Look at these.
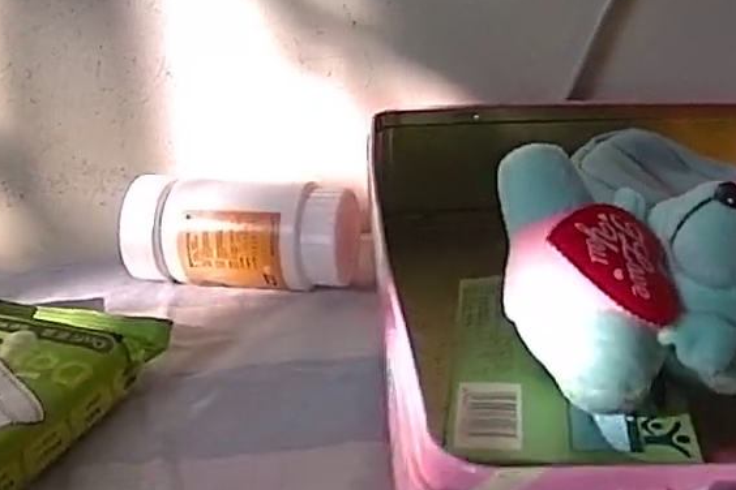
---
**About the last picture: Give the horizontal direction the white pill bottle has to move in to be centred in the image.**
Right.

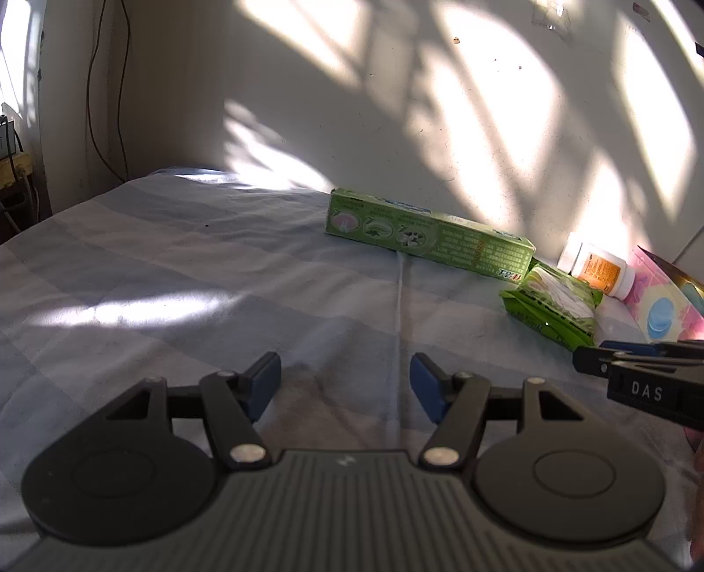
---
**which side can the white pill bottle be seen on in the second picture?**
Right.

